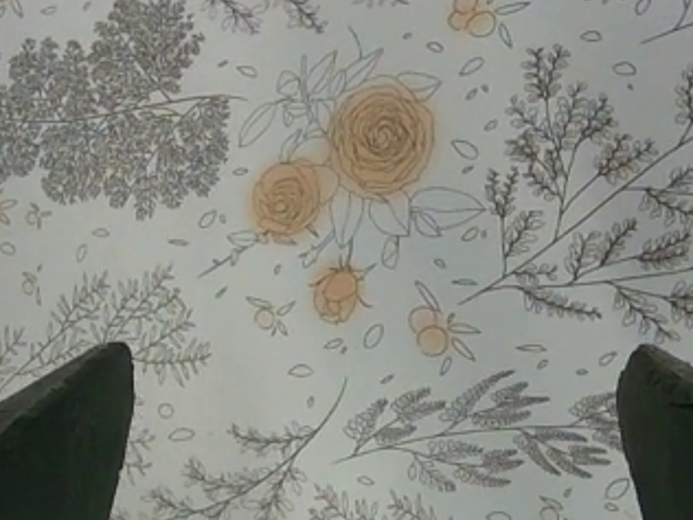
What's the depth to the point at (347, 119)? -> 12.0 inches
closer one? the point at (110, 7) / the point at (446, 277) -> the point at (446, 277)
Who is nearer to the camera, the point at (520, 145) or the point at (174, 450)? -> the point at (520, 145)
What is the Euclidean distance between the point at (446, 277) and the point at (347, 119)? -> 2.6 inches
